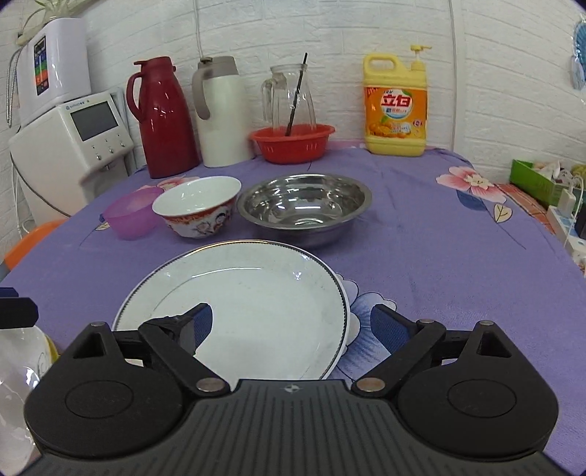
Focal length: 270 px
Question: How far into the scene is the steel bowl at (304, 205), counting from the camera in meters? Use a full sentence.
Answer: The steel bowl at (304, 205) lies at roughly 0.327m from the camera.

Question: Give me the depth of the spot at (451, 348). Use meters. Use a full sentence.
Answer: By my estimate, the spot at (451, 348) is 0.076m from the camera.

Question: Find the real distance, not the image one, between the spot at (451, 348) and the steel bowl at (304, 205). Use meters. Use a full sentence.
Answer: Going straight from the spot at (451, 348) to the steel bowl at (304, 205) covers 0.265m.

